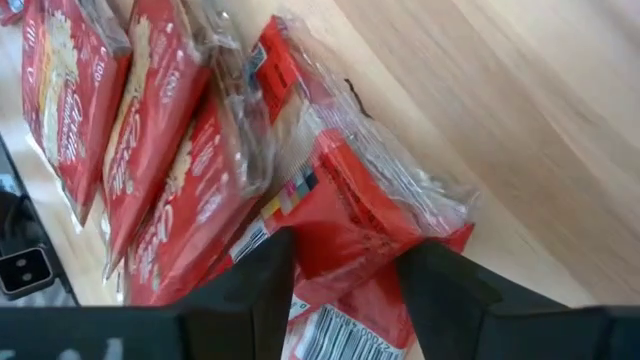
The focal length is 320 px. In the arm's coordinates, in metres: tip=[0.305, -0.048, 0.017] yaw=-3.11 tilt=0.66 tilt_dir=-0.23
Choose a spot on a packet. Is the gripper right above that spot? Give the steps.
Packet: at (344, 225)
Spot straight below the gripper: (349, 237)
Offset right in the image ≈ 0.005 m
Offset up in the image ≈ 0.008 m
Image right, in the arm's axes = (cos(yaw), sin(yaw)) = (cos(-3.11), sin(-3.11)) = (-1.000, -0.032)
Image up, in the arm's axes = (-sin(yaw), cos(yaw)) = (0.032, -1.000)
Move = offset right × image right + offset up × image up = 0.005 × (-1.000, -0.032) + 0.008 × (0.032, -1.000) = (-0.005, -0.008) m
Goal = tip + move = (0.305, -0.048) + (-0.005, -0.008) = (0.300, -0.056) m
Distance to move = √((-0.005)² + (-0.008)²) = 0.009 m
Lined up (within 0.02 m)? 0.009 < 0.02, so yes
